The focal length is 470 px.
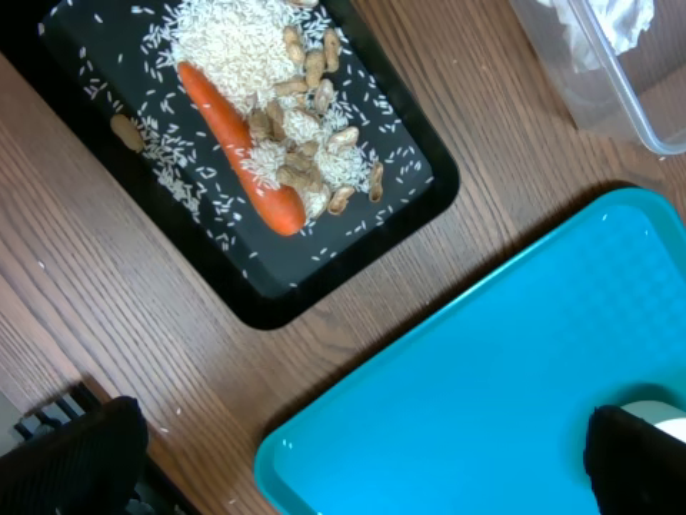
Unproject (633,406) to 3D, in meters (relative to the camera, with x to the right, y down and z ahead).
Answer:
(0.263, 0.135, 0.403)

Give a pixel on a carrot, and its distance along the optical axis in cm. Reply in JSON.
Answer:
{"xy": [237, 145], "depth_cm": 31.7}

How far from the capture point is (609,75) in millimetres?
241

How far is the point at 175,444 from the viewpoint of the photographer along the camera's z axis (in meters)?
0.41

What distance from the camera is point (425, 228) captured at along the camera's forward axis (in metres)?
0.36

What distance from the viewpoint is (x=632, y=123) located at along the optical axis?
0.25 metres

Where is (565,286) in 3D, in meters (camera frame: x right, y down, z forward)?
(0.185, 0.025, 0.377)

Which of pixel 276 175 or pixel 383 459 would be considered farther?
pixel 383 459

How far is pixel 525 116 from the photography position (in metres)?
0.34

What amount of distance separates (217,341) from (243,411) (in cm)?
6.8

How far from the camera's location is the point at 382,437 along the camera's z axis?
410 millimetres

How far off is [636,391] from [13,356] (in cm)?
53.1

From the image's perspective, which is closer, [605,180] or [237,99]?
[237,99]

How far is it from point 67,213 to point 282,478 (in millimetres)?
282

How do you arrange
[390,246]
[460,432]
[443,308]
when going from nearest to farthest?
[390,246] < [443,308] < [460,432]

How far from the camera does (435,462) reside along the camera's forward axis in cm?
42.0

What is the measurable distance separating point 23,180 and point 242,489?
0.31m

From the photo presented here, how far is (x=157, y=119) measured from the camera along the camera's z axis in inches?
13.08
